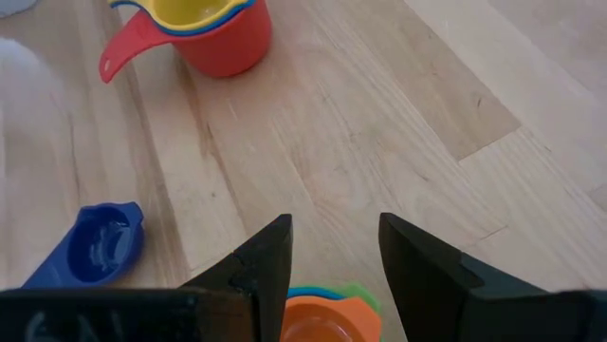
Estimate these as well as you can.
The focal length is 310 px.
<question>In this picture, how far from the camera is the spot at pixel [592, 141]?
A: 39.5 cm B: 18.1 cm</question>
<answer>B</answer>
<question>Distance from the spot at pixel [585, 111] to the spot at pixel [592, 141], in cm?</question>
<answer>2.0 cm.</answer>
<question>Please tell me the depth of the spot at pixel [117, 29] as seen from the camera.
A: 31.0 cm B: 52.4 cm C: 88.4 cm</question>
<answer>A</answer>
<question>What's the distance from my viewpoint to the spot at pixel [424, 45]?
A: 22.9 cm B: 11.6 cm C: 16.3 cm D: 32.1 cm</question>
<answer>A</answer>
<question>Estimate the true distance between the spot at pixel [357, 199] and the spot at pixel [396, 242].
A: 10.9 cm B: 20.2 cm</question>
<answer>A</answer>
